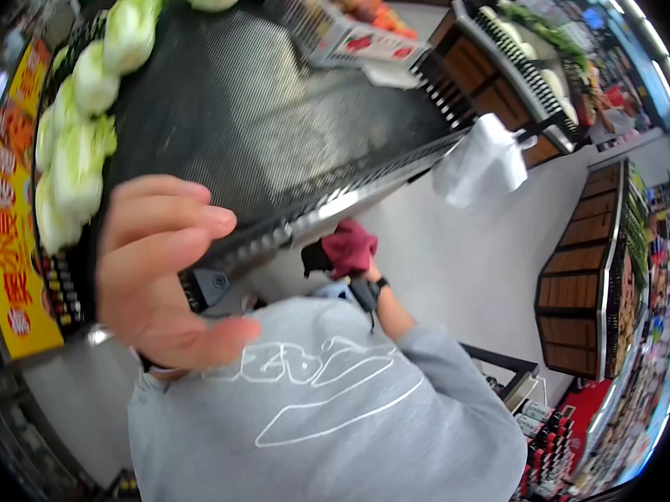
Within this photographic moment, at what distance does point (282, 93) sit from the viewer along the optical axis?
0.509 meters

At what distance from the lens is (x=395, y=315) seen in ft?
1.514

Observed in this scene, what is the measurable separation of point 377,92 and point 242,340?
66.6 cm

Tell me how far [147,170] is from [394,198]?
1261 mm

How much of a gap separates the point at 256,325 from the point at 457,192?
623 millimetres

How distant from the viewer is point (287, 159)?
0.555 m

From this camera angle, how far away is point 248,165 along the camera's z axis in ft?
1.712

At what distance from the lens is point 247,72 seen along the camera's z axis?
463 mm

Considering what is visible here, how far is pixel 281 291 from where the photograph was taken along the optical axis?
1325 mm

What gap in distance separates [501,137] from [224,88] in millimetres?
682

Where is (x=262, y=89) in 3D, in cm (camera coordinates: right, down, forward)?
(-16.4, -37.0, 48.7)

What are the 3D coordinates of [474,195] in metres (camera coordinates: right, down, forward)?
(0.401, -0.153, 0.645)

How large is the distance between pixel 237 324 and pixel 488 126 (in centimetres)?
70.2

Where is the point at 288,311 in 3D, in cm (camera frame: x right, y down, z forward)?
(-7.0, 9.2, 37.7)

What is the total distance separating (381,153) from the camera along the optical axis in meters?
0.638

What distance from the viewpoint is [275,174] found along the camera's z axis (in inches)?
21.73

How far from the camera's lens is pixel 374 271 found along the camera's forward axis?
523 millimetres

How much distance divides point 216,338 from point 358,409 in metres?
0.198
